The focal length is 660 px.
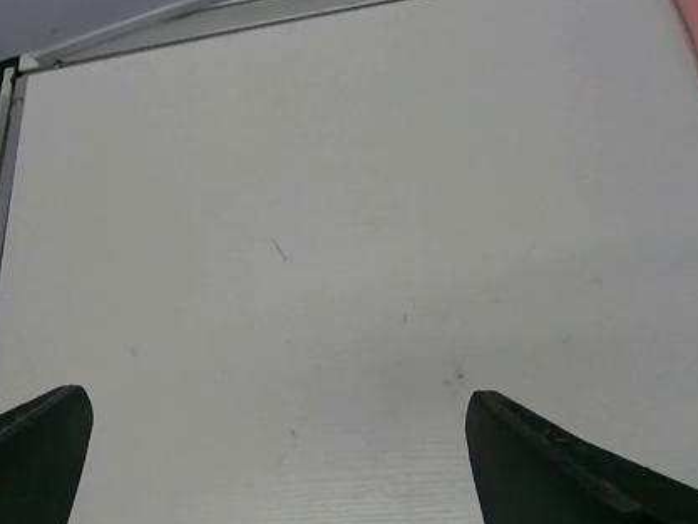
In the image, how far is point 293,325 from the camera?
0.378 metres

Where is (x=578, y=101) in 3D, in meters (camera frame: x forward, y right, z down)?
(0.424, 0.140, -0.098)

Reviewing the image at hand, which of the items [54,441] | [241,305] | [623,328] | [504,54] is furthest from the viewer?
[504,54]

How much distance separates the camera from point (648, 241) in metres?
0.374

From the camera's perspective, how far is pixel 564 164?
1.327ft

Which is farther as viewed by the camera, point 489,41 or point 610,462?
point 489,41

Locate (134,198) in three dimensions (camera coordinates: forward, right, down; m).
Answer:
(0.439, -0.145, -0.043)

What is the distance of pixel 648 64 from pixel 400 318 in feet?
0.743

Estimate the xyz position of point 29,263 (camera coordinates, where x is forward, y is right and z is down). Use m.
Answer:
(0.427, -0.216, 0.001)

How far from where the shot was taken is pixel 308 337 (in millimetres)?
374

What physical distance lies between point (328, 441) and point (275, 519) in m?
0.050

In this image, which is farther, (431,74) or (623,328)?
(431,74)

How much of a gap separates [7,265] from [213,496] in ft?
0.729

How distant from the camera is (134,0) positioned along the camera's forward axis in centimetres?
51.7

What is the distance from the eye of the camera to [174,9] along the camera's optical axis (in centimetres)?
52.2

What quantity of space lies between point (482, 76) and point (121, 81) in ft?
0.862

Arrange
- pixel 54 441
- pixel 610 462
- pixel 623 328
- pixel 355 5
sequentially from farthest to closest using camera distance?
pixel 355 5, pixel 623 328, pixel 54 441, pixel 610 462

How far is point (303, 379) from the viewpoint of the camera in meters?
0.362

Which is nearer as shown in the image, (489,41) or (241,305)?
(241,305)

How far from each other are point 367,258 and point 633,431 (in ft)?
0.555

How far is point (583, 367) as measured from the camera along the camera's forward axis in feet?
1.133

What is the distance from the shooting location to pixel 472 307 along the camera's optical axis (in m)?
0.370

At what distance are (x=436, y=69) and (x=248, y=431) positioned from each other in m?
0.267
